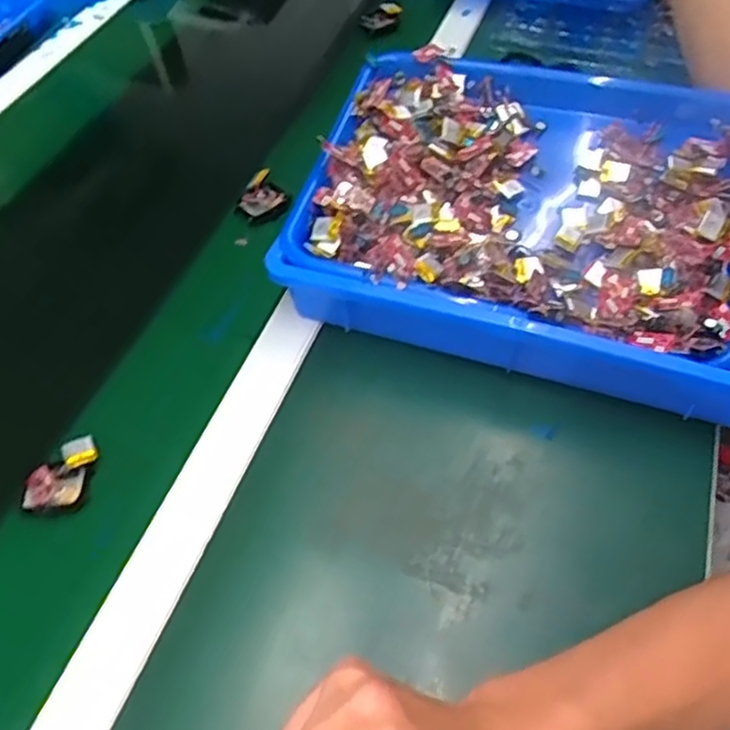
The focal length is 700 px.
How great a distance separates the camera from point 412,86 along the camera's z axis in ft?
1.945

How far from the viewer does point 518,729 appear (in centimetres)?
32.0

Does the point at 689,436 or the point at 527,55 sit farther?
the point at 527,55

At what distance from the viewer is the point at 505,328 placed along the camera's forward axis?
46.4 cm

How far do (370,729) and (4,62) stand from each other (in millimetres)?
844

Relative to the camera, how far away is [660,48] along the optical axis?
77.5 cm

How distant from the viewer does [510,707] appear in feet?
1.088

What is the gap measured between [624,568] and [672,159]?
31.6 cm

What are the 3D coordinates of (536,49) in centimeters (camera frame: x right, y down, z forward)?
(19.1, -35.2, 77.4)

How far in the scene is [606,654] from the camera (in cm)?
35.3

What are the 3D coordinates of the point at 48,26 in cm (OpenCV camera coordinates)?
(-38.4, -41.2, 86.7)

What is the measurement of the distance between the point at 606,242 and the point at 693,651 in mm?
288

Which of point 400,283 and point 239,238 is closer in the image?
point 400,283

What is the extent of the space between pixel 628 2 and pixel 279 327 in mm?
591

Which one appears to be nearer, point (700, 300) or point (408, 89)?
point (700, 300)

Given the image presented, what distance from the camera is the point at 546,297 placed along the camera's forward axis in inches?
19.83

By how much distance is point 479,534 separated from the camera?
44.2 cm

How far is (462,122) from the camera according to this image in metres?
0.567

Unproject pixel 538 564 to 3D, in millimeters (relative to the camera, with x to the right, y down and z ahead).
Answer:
(107, 123, 429)

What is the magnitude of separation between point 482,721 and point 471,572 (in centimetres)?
10.9

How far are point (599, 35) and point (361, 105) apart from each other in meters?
0.389

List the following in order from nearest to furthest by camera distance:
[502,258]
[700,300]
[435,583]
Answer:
[435,583], [700,300], [502,258]

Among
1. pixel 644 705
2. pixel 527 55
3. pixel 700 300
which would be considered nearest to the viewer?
pixel 644 705
